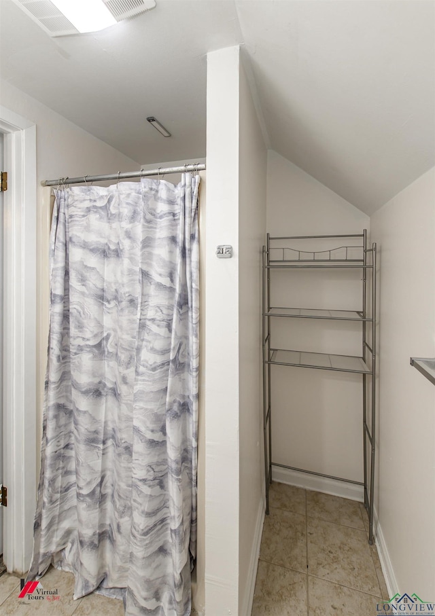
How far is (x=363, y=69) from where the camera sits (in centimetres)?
86

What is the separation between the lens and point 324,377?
213cm

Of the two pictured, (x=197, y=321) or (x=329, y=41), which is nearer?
(x=329, y=41)

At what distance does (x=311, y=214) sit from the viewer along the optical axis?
210 centimetres

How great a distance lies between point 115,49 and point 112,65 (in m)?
0.11

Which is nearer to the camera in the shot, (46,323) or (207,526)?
(207,526)

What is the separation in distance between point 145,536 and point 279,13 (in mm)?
1941

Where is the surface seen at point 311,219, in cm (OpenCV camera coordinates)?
(66, -62, 210)

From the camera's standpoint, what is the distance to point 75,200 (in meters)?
1.51

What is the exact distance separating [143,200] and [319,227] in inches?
50.7

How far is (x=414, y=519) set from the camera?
1141mm

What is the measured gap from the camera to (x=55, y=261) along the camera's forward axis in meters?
1.51

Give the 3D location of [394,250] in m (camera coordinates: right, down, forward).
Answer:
(0.84, -0.28, 1.43)

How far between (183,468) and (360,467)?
1423 millimetres

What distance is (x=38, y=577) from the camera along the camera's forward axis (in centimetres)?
151

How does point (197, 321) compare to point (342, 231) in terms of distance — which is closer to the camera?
point (197, 321)

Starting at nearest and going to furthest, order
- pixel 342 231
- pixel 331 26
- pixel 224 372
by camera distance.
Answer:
pixel 331 26, pixel 224 372, pixel 342 231

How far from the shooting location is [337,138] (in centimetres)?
129

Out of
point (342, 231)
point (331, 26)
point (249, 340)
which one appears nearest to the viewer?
point (331, 26)

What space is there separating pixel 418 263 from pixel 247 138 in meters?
0.90

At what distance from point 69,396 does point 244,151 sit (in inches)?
57.8

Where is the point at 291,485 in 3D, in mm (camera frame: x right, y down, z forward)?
(548, 1305, 2211)

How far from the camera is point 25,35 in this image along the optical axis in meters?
1.16
